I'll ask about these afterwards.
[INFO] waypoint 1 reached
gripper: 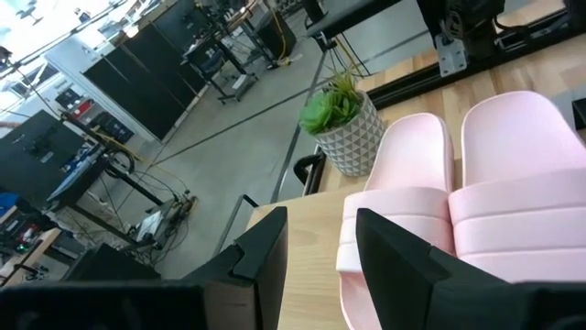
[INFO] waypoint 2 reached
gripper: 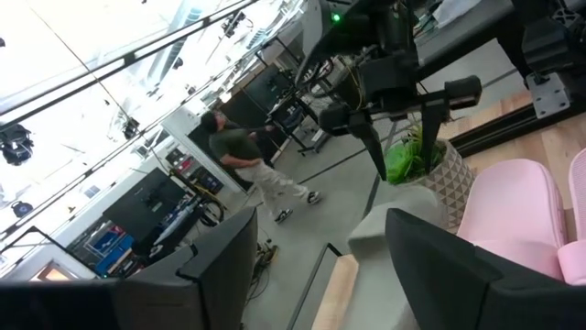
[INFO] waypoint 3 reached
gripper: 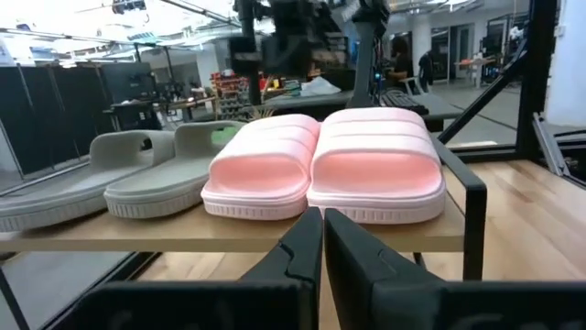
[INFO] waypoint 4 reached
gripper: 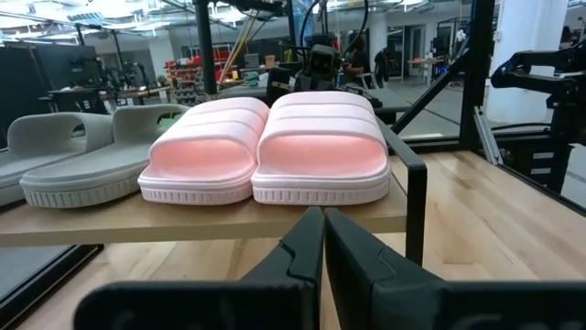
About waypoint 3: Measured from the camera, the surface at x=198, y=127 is 39 centimeters away.
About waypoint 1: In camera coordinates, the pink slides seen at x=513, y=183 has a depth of 18 centimeters.
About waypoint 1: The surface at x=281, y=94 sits 348 centimeters from the camera.
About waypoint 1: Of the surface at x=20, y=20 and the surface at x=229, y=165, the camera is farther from the surface at x=20, y=20.
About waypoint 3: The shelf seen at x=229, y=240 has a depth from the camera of 23 centimeters.
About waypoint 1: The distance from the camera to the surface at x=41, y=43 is 379 centimeters.
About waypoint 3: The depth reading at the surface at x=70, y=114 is 395 centimeters.
